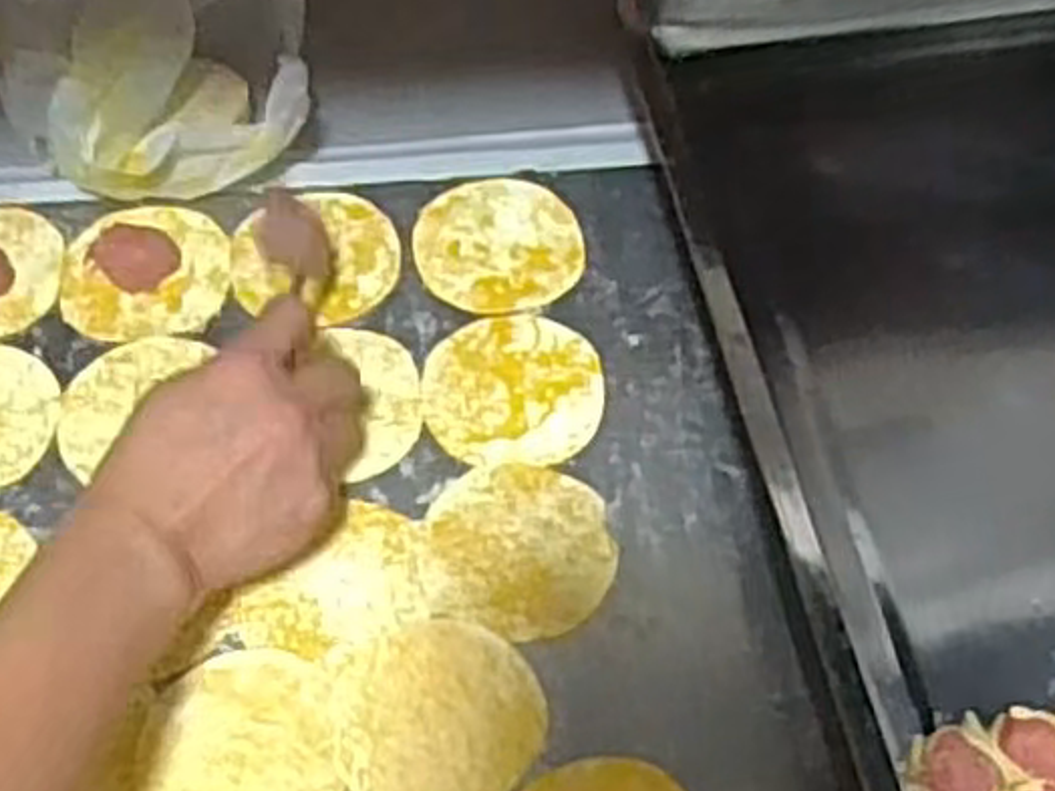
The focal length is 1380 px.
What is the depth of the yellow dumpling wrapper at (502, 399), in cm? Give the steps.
Edges: (420, 388), (605, 388)
Physical size: about 8.5 cm
Size in the image = 605 - 420 = 185 px
Distance = focal length * physical size / size in the image = 1380 * 8.5 / 185 = 63.4 cm
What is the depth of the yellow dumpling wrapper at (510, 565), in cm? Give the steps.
Edges: (426, 553), (619, 553)
Physical size: about 8.2 cm
Size in the image = 619 - 426 = 193 px
Distance = focal length * physical size / size in the image = 1380 * 8.2 / 193 = 58.6 cm
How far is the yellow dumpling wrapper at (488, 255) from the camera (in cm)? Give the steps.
Edges: (410, 248), (587, 249)
Physical size: about 8.8 cm
Size in the image = sqrt((587 - 410)^2 + (249 - 248)^2) = 177 px
Distance = focal length * physical size / size in the image = 1380 * 8.8 / 177 = 68.6 cm
